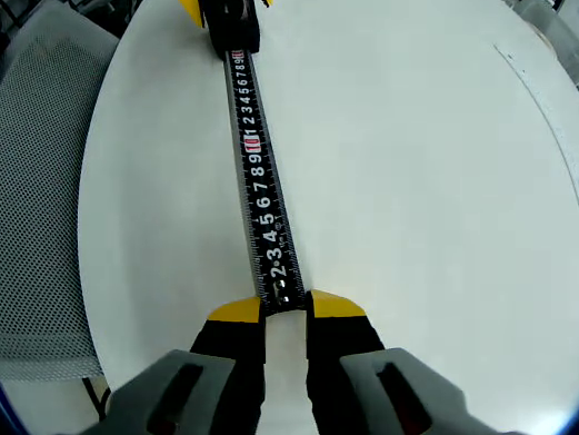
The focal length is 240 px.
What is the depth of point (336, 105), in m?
0.168
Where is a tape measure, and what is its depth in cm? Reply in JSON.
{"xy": [273, 257], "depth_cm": 12.1}
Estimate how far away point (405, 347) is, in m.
0.109
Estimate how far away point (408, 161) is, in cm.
15.1
